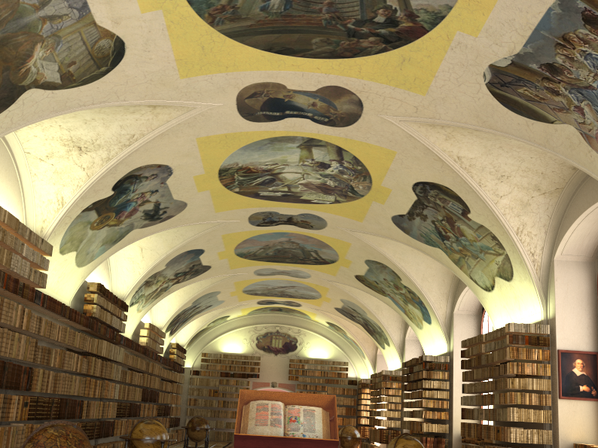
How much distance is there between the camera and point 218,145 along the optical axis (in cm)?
1466

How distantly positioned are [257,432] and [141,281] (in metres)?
14.8

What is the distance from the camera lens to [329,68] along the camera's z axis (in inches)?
456

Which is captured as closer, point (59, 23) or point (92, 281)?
point (59, 23)

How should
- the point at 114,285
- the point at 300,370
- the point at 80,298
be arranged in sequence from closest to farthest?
the point at 80,298, the point at 114,285, the point at 300,370

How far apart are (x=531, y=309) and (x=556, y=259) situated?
4.44ft

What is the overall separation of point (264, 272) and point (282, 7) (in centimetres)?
1882

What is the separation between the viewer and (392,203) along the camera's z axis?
17.0 m

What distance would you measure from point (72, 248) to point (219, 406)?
23515 mm

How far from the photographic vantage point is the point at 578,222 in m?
13.4

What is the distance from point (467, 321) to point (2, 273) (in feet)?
49.2

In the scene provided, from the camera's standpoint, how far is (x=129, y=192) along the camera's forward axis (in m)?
15.4

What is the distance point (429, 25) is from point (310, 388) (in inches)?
1189

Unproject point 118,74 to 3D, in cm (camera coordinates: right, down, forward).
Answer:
(-291, -240, 1088)

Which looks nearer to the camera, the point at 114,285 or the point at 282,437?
the point at 282,437

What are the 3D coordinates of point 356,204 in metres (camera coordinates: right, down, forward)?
(1.54, -0.52, 18.00)

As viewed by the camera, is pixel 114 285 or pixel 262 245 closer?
pixel 114 285

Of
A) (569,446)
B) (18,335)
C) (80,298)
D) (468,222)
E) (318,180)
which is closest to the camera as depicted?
(18,335)

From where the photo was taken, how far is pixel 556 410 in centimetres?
1348

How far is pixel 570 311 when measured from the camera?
13967 mm

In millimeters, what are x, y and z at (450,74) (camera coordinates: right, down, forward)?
(2417, -2382, 10840)

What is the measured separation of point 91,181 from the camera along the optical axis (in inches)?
545

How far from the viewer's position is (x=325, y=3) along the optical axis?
983 cm
